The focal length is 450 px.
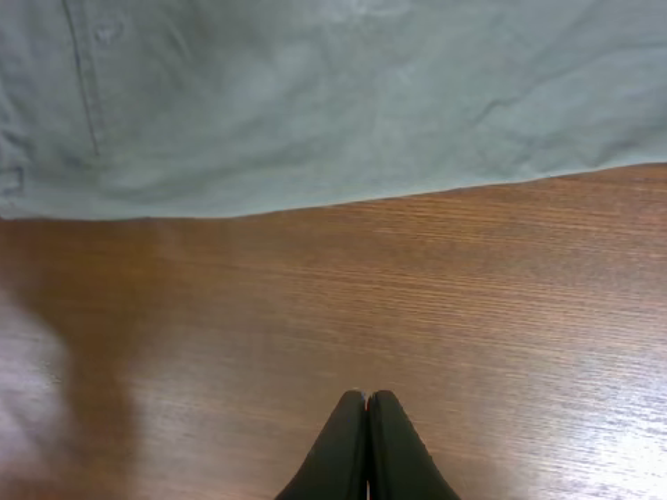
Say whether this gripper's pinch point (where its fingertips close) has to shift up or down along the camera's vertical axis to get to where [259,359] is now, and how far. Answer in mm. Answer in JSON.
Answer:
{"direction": "down", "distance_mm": 39}

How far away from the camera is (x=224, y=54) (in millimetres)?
285

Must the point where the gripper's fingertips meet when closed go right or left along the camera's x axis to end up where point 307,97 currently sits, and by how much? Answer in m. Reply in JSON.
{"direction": "left", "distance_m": 0.022}

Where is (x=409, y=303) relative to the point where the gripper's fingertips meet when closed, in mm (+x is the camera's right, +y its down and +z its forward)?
(40, -1, 183)

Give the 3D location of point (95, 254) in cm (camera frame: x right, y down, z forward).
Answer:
(-16.5, 0.3, 32.7)

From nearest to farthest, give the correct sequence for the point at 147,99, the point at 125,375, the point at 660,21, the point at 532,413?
the point at 660,21 → the point at 532,413 → the point at 147,99 → the point at 125,375

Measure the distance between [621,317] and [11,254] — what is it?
1.354ft

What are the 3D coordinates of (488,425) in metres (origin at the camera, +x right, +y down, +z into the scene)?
(0.098, 0.110, 0.276)

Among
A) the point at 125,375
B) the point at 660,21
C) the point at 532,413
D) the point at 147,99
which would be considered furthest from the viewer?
the point at 125,375

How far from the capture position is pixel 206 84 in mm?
289

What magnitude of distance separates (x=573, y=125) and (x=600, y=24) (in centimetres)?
5.5

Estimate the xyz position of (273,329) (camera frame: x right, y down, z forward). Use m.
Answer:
(-0.039, 0.053, 0.302)

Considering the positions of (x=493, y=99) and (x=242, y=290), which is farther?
(x=242, y=290)

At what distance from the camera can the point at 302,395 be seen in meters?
0.30

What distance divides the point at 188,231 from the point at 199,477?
0.582ft

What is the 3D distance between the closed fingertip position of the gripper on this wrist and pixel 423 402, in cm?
20.6

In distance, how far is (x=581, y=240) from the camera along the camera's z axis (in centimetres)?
24.9

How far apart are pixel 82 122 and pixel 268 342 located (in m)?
0.18

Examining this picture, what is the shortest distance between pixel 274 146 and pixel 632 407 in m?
0.27

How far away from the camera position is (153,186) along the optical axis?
0.29 metres

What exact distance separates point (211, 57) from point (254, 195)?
91 mm

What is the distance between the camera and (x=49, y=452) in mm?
359

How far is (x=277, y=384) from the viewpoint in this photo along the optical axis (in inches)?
12.06

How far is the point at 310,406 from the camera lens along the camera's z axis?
30.3 centimetres

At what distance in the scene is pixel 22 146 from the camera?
303mm

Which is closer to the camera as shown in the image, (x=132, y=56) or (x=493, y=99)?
(x=493, y=99)

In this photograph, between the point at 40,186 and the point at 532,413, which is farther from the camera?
the point at 40,186
